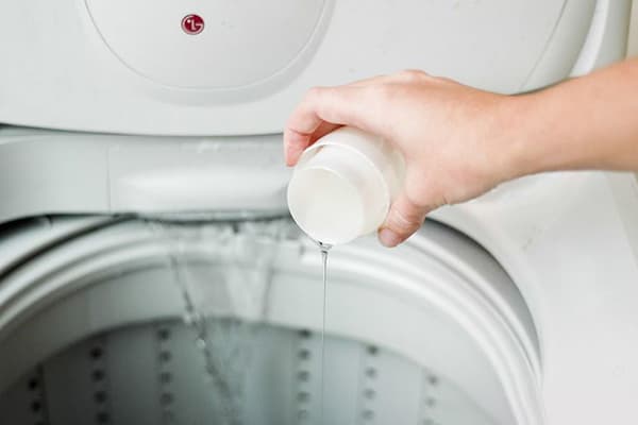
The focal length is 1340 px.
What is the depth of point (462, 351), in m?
0.938
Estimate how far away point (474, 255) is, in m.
0.943
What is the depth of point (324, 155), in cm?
76.1
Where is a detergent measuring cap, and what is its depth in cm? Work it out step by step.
Pixel: (345, 185)
Edges: (302, 230), (387, 142)
Span in the image = √((387 - 302)² + (230 - 142)²) = 122 px
Real span ≈ 7.0 cm
Distance from the camera = focal length × real span / span in the image = 1340 × 7.0 / 122 = 76.9 cm
